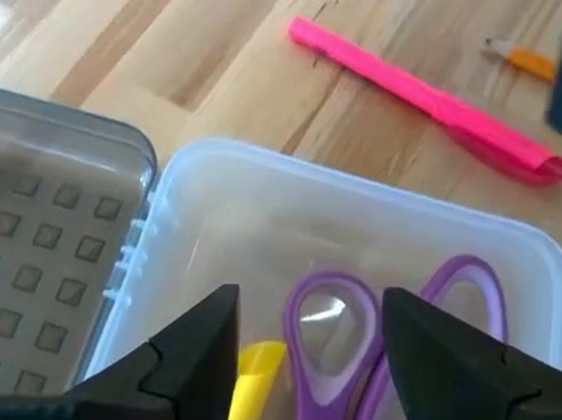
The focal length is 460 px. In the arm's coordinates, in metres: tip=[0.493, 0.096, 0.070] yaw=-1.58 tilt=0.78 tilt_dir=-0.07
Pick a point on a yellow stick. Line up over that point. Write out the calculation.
Yellow stick: pixel (245, 395)
Where the gripper would land: (301, 347)
Error right in the picture ≈ -0.019 m
Error up in the picture ≈ -0.016 m
Picture right, in the arm's axes = (cos(yaw), sin(yaw)) = (cos(-1.58), sin(-1.58)) = (-0.009, -1.000)
Picture up, in the arm's axes = (-sin(yaw), cos(yaw)) = (1.000, -0.009)
Move = error right * picture right + error up * picture up = -0.019 * (-0.009, -1.000) + (-0.016) * (1.000, -0.009) = (-0.016, 0.019) m
Target = tip + move = (0.493, 0.096) + (-0.016, 0.019) = (0.477, 0.115) m
Distance to move = sqrt((-0.016)^2 + 0.019^2) = 0.025 m
Lined up already (within 0.02 m)? 0.025 >= 0.02, so no
